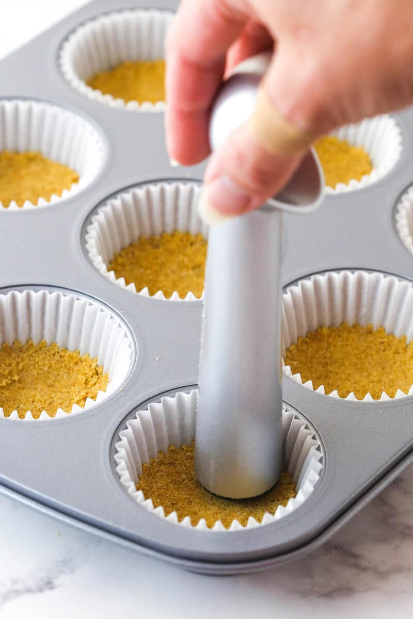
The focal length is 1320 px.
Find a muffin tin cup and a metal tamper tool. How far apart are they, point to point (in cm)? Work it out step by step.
Muffin tin cup: pixel (181, 432), depth ~ 45.7 cm
Metal tamper tool: pixel (244, 321), depth ~ 39.5 cm
Offset in the image plane ~ 4.4 cm
Depth offset = 45.7 - 39.5 = 6.2 cm
Straight-line distance = sqrt(offset in the image plane**2 + depth offset**2) = sqrt(4.4**2 + 6.2**2) = 7.6 cm
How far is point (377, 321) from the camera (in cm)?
52.1
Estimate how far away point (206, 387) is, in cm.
41.3
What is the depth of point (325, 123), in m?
0.33
